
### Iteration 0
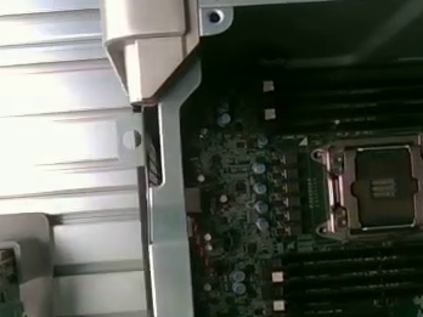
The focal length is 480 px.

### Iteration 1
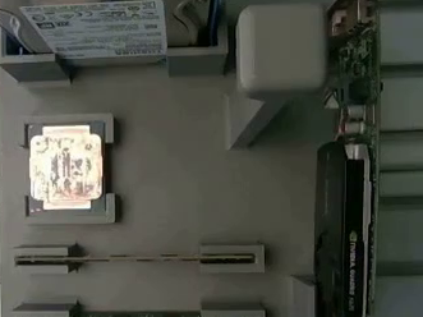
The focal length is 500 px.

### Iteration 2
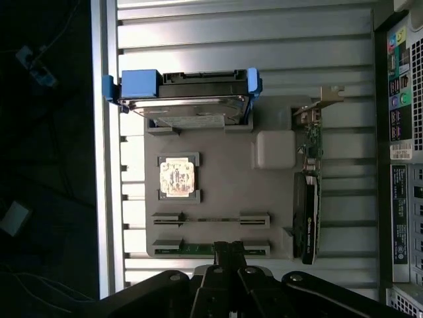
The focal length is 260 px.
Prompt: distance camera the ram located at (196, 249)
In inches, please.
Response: around 12.8 in

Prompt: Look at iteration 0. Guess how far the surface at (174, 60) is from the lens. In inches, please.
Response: around 8.3 in

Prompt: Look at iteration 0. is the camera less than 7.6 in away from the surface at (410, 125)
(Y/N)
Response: N

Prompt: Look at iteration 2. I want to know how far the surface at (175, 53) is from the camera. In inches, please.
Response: around 13.7 in

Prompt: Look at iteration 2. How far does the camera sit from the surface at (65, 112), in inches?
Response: around 48.0 in

